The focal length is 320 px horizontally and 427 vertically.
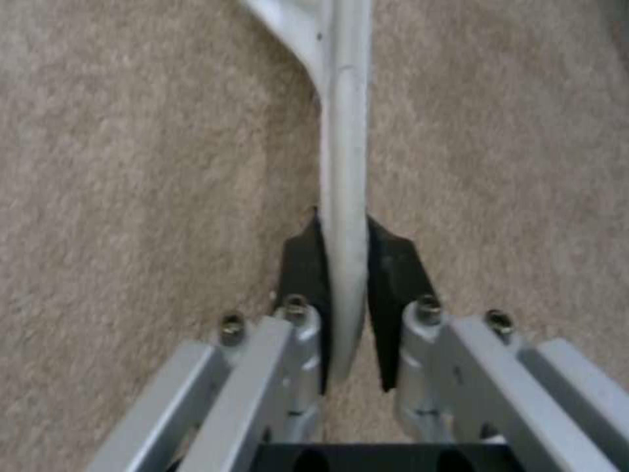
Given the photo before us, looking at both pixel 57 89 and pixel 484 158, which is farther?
pixel 484 158

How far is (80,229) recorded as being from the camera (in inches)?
4.77

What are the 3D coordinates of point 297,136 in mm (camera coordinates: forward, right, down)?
(176, -10, -41)

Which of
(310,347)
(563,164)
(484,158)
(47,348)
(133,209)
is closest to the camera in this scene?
(310,347)

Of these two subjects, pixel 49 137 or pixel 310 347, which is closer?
pixel 310 347

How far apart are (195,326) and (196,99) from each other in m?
0.083

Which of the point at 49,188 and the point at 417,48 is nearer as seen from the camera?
the point at 49,188

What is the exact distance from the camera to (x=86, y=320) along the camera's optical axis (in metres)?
0.114

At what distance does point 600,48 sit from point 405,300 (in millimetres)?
487

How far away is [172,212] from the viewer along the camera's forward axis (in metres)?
0.137

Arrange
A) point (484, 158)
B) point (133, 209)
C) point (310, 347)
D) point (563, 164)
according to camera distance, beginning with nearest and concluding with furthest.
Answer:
point (310, 347)
point (133, 209)
point (484, 158)
point (563, 164)

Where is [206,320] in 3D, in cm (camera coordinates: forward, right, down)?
(13.0, -4.5, 2.6)

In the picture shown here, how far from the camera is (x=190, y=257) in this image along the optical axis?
135mm

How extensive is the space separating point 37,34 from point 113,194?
0.063 m

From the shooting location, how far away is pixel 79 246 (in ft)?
0.392

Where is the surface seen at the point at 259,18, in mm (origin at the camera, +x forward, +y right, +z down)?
(186, -33, -96)

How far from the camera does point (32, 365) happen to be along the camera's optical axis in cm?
10.5

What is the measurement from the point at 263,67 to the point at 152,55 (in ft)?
0.184

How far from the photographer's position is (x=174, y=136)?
147 mm

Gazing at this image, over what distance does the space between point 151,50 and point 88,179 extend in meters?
0.059

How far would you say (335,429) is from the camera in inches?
5.44

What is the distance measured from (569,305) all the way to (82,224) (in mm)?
294

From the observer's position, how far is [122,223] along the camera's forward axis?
128 millimetres
